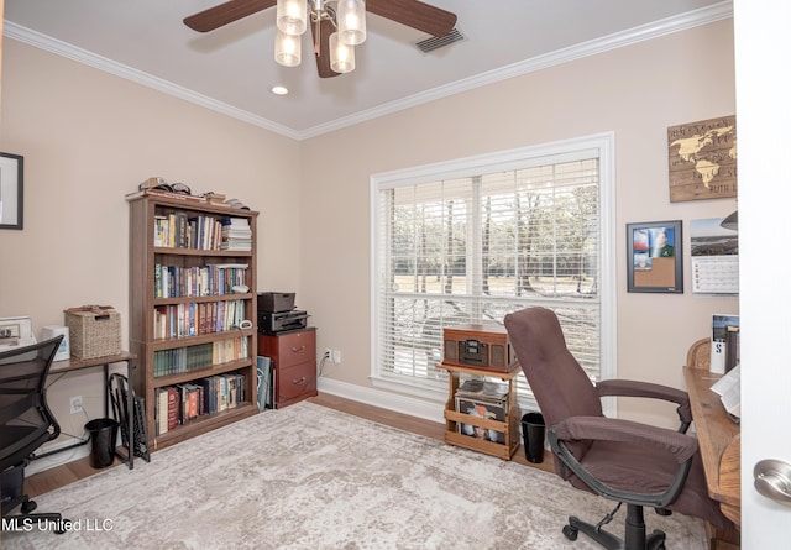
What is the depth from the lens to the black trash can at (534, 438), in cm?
260.4
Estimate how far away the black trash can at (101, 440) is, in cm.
252.5
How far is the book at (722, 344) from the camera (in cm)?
202.4
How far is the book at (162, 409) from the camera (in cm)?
289.6
